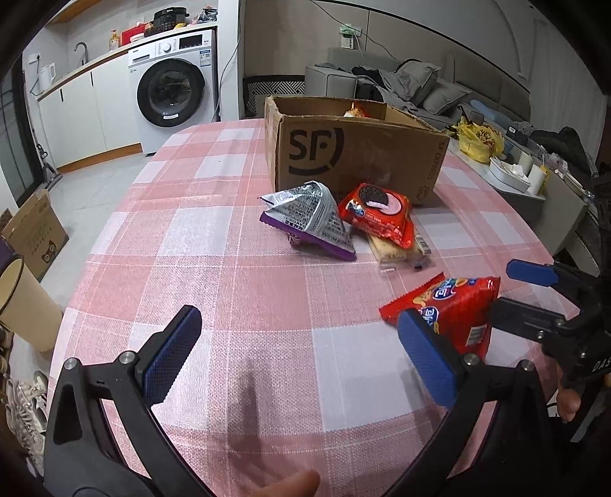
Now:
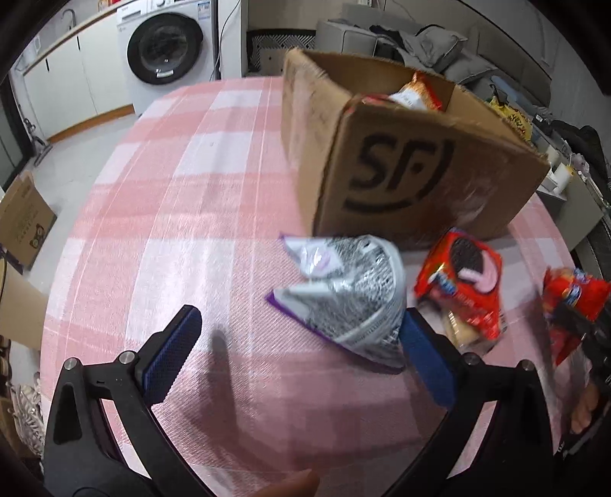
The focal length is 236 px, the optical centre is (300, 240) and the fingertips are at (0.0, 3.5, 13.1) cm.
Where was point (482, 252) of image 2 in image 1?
[387, 194]
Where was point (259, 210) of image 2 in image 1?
[249, 192]
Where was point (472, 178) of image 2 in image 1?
[368, 150]
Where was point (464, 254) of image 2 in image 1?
[370, 194]
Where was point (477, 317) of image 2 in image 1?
[389, 232]
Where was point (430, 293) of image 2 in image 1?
[352, 221]
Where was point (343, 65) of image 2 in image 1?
[301, 102]
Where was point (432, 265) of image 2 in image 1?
[349, 201]
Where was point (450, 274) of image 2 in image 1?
[359, 203]
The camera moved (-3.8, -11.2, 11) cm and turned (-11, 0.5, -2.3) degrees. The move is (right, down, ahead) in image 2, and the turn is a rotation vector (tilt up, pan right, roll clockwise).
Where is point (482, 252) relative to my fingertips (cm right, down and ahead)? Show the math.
In image 1: (387, 194)
Lens distortion: significant, but it mostly cancels in the depth
With the camera's turn undone = (387, 194) rotated by (11, -0.5, 2.3) degrees = (392, 149)
Parallax in y = 149 − 252 = -103 px
Pixels from centre = 149 − 240 = -91 px
Depth = (focal length × move down − pixels from centre × move ahead) / parallax = (236 × (-11.2) − (-91) × 11) / (-103) = (-2643.2 − (-1001)) / (-103) = -1642.2 / (-103) = 15.9 cm
Right of the camera ≈ 15.7 cm
Down from the camera ≈ 1.0 cm
From the fingertips = (right, down, depth) − fingertips = (15.7, 1.0, 15.9) − (0.0, 3.5, 13.1) = (15.7, -2.5, 2.8) cm
Between the fingers? no
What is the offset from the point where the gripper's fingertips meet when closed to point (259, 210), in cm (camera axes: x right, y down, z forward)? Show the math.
In image 1: (249, 192)
Lens distortion: small
With the camera's turn undone = (249, 192) rotated by (11, -0.5, 2.3) degrees = (247, 140)
Parallax in y = 140 − 210 = -70 px
Pixels from centre = 140 − 240 = -100 px
Depth = (focal length × move down − pixels from centre × move ahead) / parallax = (236 × (-11.2) − (-100) × 11) / (-70) = (-2643.2 − (-1100)) / (-70) = -1543.2 / (-70) = 22.0 cm
Right of the camera = (x − centre x) × depth / focal length = (259 − 300) × 22.0 / 236 = -3.8 cm
Down from the camera = (y − centre y) × depth / focal length = (210 − 240) × 22.0 / 236 = -2.8 cm
From the fingertips = (right, down, depth) − fingertips = (-3.8, -2.8, 22.0) − (0.0, 3.5, 13.1) = (-3.8, -6.3, 8.9) cm
Between the fingers? no
